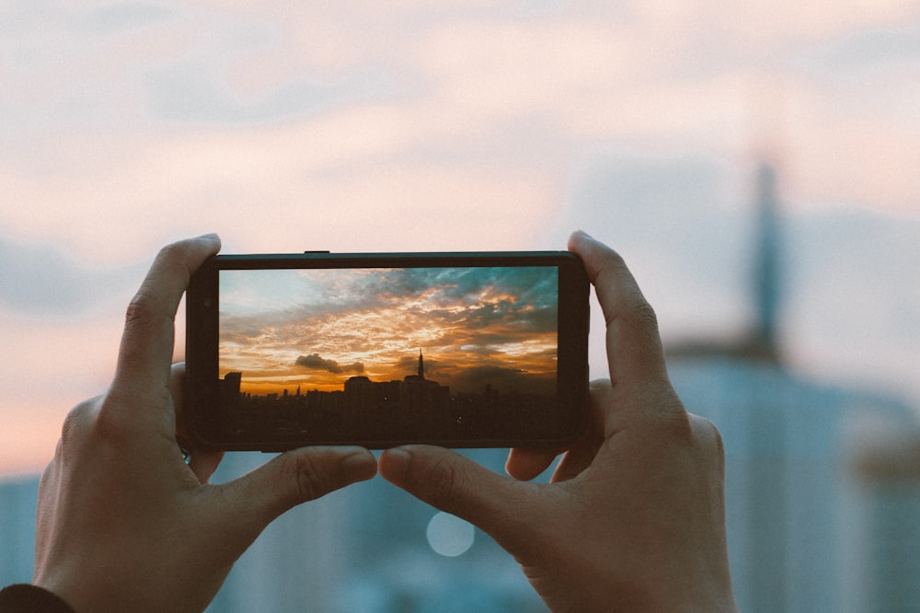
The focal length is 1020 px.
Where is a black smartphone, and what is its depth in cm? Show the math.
Position in the image: (386, 351)
Opposite edges: (188, 353), (585, 345)
Span in pixels = √((585 − 188)² + (353 − 345)²) = 397 px
True span ≈ 15.0 cm
Distance from the camera = focal length × true span / span in pixels = 1020 × 15.0 / 397 = 38.5 cm
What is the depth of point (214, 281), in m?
0.39
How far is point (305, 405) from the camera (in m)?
0.38
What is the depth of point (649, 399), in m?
0.37
